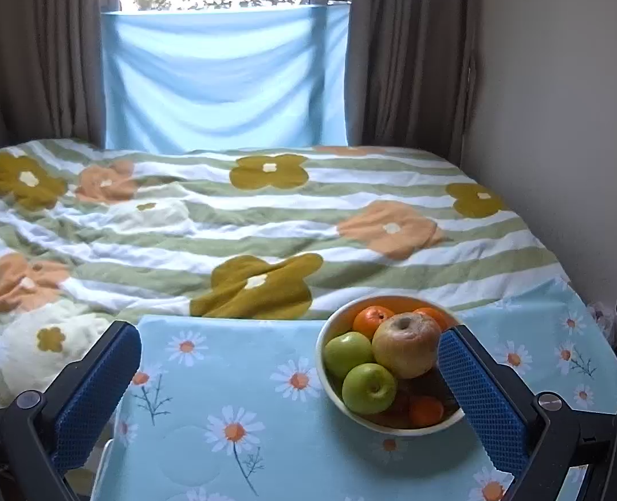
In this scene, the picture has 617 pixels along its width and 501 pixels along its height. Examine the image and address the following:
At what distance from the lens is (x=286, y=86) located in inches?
57.13

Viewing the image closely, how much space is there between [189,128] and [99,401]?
1.58 metres

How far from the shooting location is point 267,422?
342 millimetres

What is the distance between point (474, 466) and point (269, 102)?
4.998ft

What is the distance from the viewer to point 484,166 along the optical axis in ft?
4.43

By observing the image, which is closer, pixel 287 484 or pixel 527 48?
pixel 287 484

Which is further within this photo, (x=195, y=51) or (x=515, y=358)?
(x=195, y=51)

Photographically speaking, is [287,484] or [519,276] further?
[519,276]

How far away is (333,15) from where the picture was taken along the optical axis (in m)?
1.29

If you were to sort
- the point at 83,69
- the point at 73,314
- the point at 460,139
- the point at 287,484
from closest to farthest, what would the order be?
the point at 287,484 < the point at 73,314 < the point at 83,69 < the point at 460,139

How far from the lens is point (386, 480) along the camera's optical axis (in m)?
0.29

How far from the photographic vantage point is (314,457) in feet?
1.02

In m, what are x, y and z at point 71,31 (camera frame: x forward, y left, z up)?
(0.958, 0.936, 0.852)

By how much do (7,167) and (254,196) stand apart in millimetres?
862

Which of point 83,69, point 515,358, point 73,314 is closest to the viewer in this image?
point 515,358

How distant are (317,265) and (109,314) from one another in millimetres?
478

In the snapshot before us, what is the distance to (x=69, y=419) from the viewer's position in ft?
0.21

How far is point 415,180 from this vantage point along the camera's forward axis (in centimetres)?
118.7

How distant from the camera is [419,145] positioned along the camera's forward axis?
1531 millimetres

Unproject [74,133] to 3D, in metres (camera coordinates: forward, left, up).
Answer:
(1.249, 1.036, 0.505)

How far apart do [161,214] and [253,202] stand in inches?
10.70

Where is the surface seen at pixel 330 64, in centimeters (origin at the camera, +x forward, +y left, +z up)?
(141.5, -10.7, 82.1)

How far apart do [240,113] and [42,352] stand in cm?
127.9
